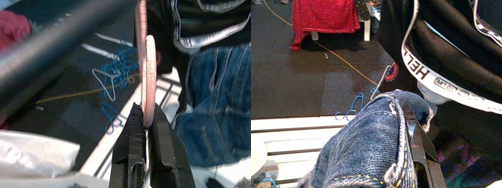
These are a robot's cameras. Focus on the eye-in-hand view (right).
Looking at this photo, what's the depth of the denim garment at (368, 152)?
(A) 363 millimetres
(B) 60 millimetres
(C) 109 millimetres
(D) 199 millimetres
(B)
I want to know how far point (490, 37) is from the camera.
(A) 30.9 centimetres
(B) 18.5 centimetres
(B)
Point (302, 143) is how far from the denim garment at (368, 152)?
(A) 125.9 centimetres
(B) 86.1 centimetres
(B)
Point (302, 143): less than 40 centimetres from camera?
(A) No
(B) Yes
(A)
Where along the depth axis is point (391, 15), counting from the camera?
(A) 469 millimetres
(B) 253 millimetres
(B)
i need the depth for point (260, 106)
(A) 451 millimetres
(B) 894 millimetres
(B)
